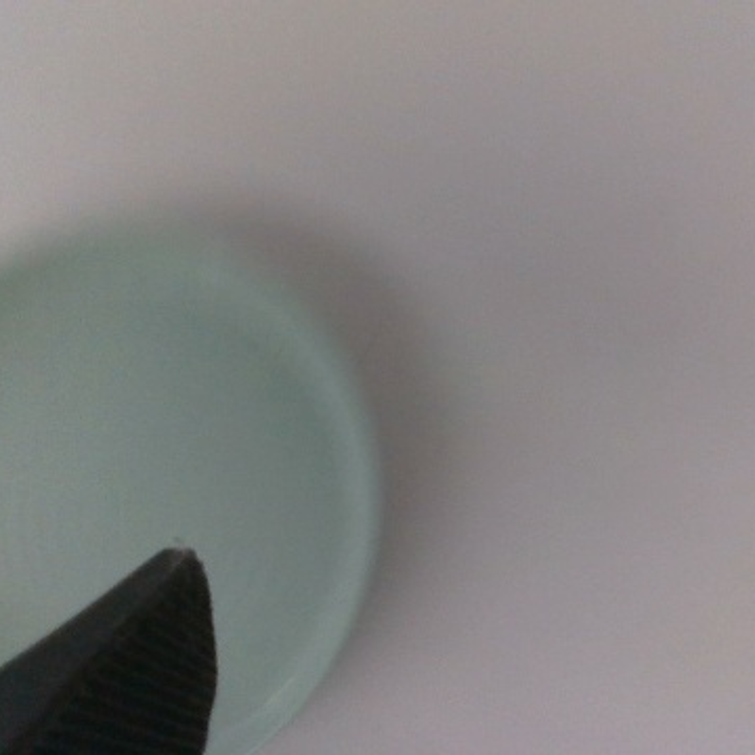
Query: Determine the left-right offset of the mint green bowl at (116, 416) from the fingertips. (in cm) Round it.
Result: 13 to the left
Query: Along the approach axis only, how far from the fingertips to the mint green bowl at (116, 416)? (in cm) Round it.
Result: 23
